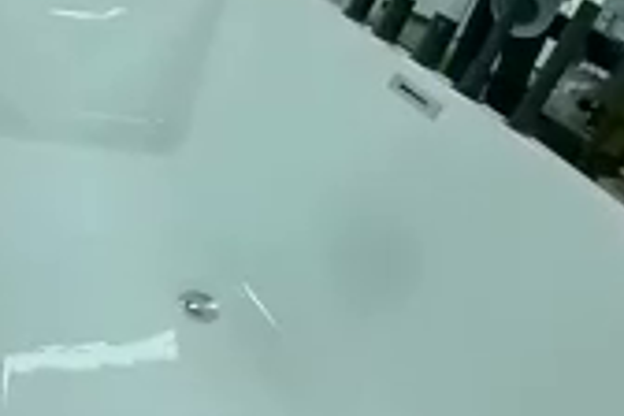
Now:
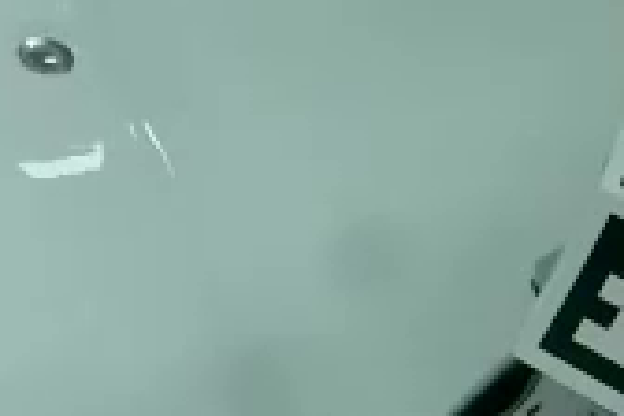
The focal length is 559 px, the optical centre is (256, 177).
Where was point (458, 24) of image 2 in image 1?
[501, 294]
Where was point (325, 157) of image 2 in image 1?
[418, 380]
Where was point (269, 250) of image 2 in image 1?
out of view
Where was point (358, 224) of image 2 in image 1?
out of view
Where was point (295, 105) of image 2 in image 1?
[393, 344]
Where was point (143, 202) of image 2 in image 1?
out of view
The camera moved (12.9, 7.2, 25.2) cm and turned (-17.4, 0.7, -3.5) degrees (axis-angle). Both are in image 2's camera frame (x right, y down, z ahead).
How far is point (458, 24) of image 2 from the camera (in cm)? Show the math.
Same point in image 1: (501, 294)
Lens distortion: too large to triangulate
Estimated depth ≈ 38.2 cm
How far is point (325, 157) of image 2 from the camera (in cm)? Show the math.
Same point in image 1: (418, 380)
Lens distortion: too large to triangulate
Estimated depth ≈ 47.0 cm
